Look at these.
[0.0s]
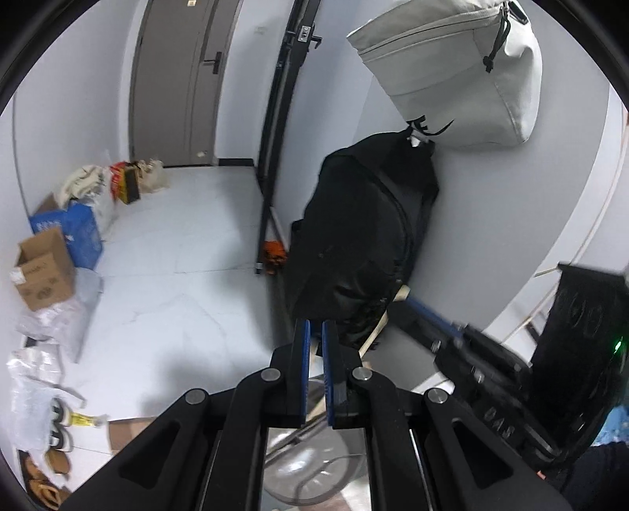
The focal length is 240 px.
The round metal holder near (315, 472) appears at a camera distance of 16.8 cm.
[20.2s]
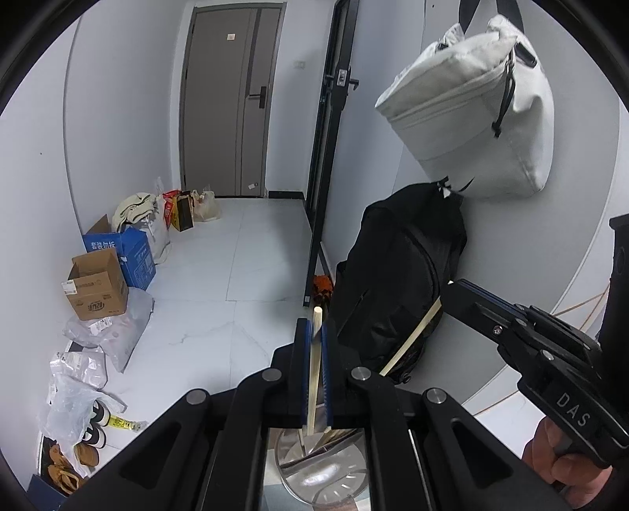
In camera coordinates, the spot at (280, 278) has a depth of 131.5 cm.
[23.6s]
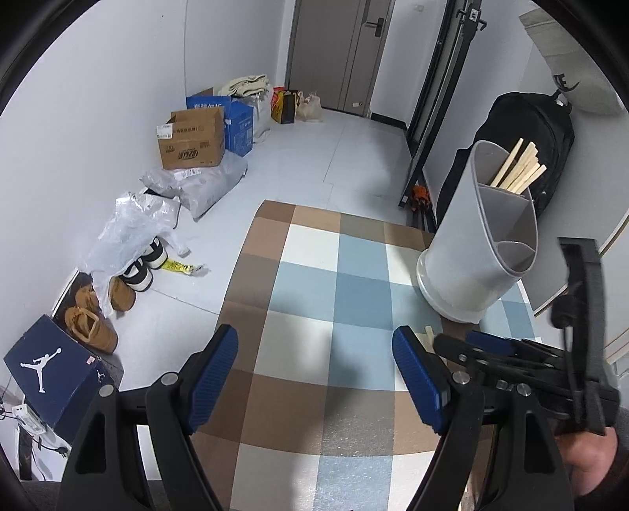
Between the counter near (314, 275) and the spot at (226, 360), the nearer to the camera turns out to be the spot at (226, 360).
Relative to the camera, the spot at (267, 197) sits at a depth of 99.2 cm.
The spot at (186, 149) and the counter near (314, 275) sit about 88.1 cm from each other.
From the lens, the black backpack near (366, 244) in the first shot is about 32.9 cm away.
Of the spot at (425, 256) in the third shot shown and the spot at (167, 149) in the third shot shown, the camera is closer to the spot at (425, 256) in the third shot shown.
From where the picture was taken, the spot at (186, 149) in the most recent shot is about 78.9 cm away.
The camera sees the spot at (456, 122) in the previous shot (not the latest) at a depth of 17.8 cm.
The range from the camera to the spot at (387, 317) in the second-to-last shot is 38.6 cm.
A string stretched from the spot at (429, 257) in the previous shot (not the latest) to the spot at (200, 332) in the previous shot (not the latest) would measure 94.5 cm.
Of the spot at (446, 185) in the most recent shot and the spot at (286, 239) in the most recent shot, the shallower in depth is the spot at (286, 239) in the most recent shot.
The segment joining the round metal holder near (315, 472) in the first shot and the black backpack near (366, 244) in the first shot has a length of 28.5 cm.
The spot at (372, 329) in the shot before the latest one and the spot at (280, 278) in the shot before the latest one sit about 94.7 cm from each other.
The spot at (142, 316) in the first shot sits 76.3 cm from the camera.
